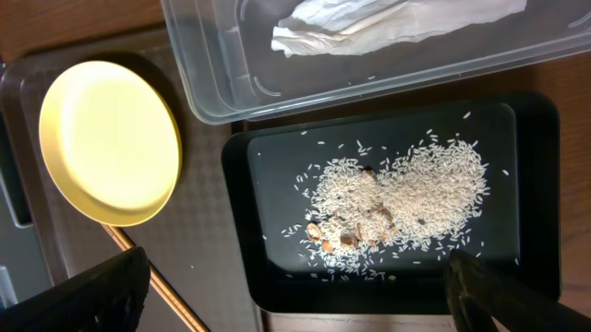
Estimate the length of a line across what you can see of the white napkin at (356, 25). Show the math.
Real size ≈ 17.9 cm
Edge pixels: (273, 29), (493, 21)
Size in pixels = sqrt((493 - 273)^2 + (29 - 21)^2) = 220 px
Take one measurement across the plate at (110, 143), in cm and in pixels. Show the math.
Real size ≈ 18.3 cm
Edge pixels: (51, 85), (167, 201)
Size in pixels = sqrt((167 - 51)^2 + (201 - 85)^2) = 164 px
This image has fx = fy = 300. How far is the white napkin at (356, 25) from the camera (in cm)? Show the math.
Depth = focal length * real size / size in pixels = 300 * 17.9 / 220 = 24.4 cm
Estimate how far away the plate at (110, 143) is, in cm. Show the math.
Depth = focal length * real size / size in pixels = 300 * 18.3 / 164 = 33.5 cm
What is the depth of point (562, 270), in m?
0.273
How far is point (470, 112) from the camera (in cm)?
26.1
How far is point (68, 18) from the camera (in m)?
0.334
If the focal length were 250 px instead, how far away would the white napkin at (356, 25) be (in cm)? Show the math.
Depth = focal length * real size / size in pixels = 250 * 17.9 / 220 = 20.3 cm
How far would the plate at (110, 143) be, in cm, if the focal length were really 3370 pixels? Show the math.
Depth = focal length * real size / size in pixels = 3370 * 18.3 / 164 = 376.0 cm
